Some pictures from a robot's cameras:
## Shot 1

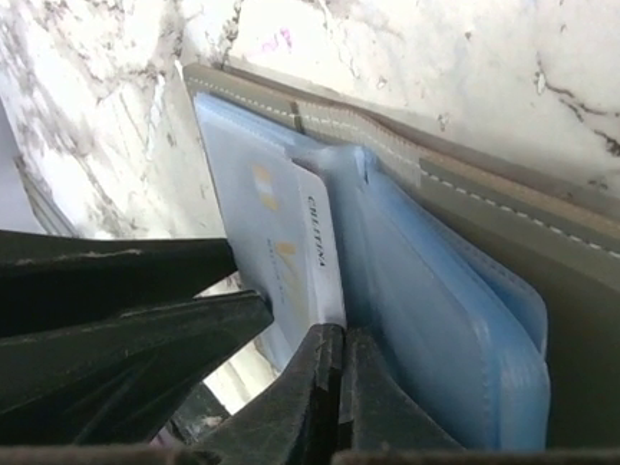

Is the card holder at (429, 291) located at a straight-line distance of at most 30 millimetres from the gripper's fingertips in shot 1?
no

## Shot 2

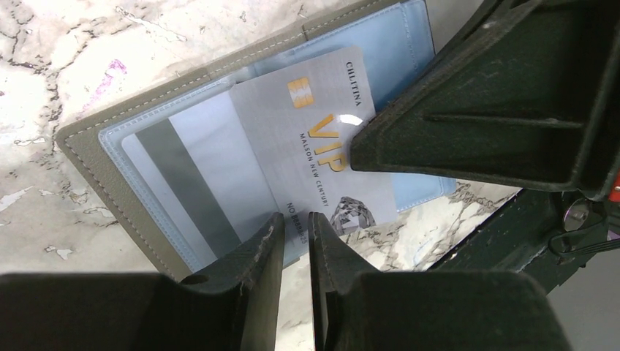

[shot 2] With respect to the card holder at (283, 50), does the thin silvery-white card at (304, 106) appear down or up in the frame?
down

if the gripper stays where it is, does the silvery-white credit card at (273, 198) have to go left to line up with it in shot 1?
no

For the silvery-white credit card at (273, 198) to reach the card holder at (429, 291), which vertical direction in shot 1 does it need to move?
down

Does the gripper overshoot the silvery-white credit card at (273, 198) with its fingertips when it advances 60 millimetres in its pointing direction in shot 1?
yes

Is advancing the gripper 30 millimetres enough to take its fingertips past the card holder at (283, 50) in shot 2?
no

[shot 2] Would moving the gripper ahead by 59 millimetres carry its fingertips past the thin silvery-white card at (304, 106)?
yes

